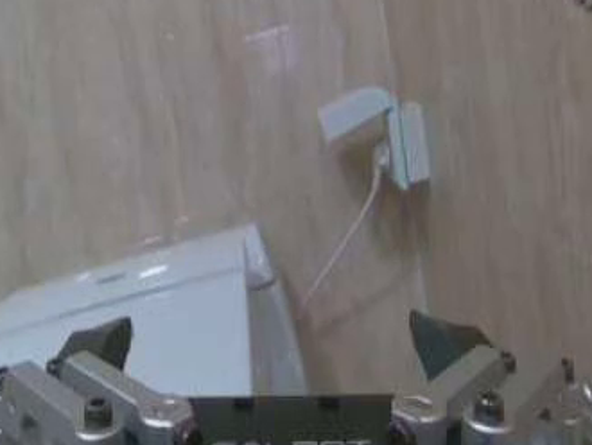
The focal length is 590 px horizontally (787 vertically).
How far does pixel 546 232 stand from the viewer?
1.836 ft

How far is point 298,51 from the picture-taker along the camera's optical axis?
1002mm

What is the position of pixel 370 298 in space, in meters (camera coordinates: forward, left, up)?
(1.001, -0.124, -0.093)

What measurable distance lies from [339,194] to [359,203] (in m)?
0.036

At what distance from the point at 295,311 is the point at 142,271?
33.6 centimetres

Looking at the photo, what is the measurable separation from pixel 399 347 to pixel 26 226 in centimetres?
66.6

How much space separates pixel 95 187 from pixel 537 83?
2.433 feet

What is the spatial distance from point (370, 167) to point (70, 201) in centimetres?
52.8

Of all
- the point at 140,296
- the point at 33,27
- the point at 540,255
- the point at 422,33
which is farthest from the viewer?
the point at 33,27

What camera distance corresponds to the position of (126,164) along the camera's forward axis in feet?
3.295

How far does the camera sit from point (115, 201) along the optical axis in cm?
100.7

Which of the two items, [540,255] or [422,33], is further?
[422,33]

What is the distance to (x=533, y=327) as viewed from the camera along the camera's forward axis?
2.062ft

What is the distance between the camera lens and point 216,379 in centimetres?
62.3

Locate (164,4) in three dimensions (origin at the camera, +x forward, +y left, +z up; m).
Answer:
(0.990, 0.233, 0.290)

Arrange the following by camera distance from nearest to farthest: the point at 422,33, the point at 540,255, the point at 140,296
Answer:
the point at 540,255 < the point at 140,296 < the point at 422,33

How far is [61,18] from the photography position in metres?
0.977

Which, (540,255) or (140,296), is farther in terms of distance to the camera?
(140,296)

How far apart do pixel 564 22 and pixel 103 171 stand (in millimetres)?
771

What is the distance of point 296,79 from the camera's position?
1005 millimetres

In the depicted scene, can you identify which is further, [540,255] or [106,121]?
[106,121]

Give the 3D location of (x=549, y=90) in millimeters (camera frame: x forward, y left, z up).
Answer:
(508, -218, 86)

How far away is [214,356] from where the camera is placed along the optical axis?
0.640 meters
